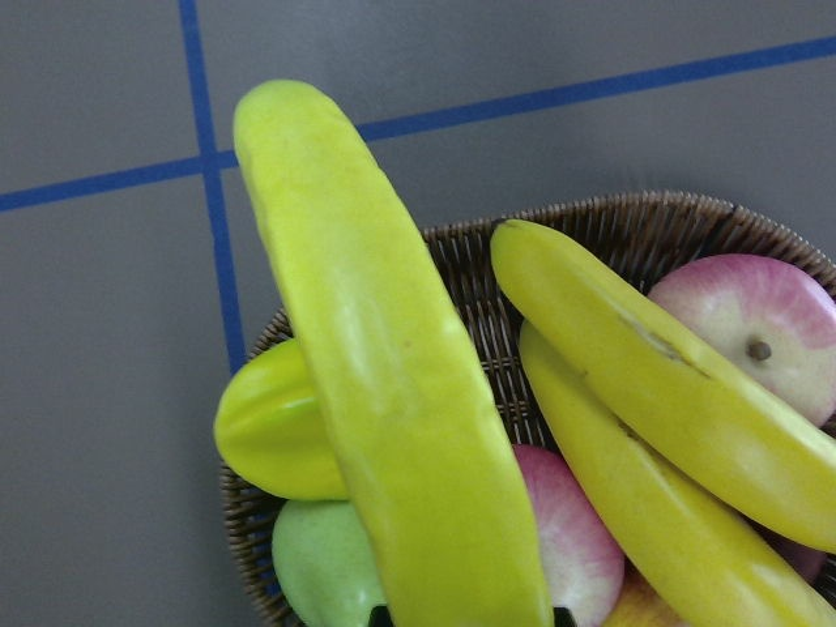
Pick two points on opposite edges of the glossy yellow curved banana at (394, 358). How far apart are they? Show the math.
Real span ≈ 3.9 cm
Edge pixels: (315, 387), (466, 332)
Apparent span = √((466 − 315)² + (387 − 332)²) = 161 px
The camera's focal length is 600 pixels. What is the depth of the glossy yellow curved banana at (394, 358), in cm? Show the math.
Depth = focal length × real span ÷ apparent span = 600 × 3.9 ÷ 161 = 14.5 cm
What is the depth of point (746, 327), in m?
0.24
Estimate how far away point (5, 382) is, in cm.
34.1
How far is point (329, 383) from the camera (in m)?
0.14
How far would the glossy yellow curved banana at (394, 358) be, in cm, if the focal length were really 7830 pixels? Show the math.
Depth = focal length × real span ÷ apparent span = 7830 × 3.9 ÷ 161 = 189.7 cm
